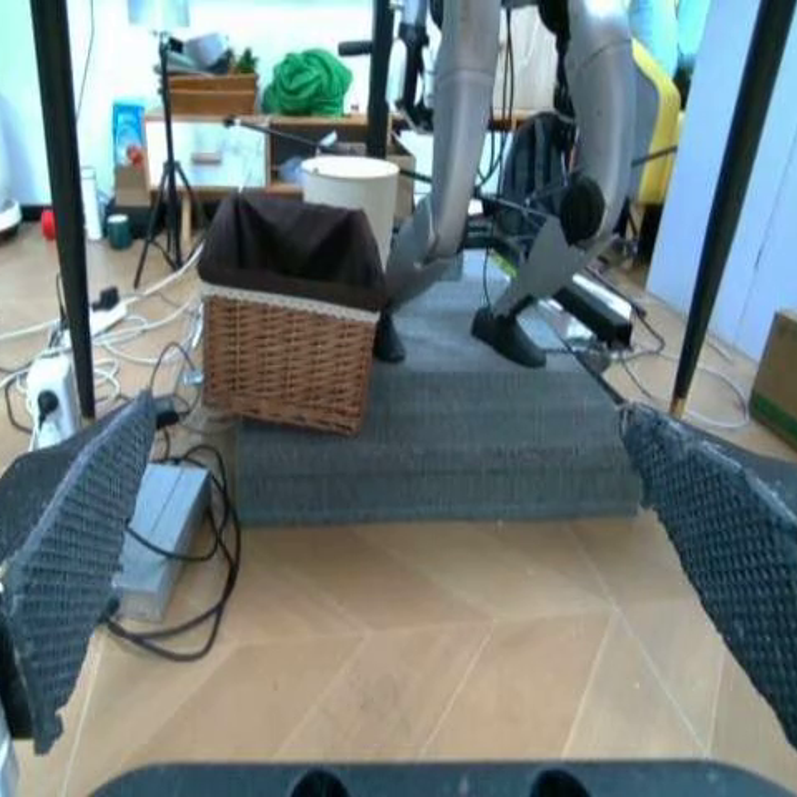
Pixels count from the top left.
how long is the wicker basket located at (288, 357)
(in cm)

close to 29.0 cm

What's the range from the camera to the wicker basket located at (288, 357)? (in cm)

Depth: 94.3 cm.

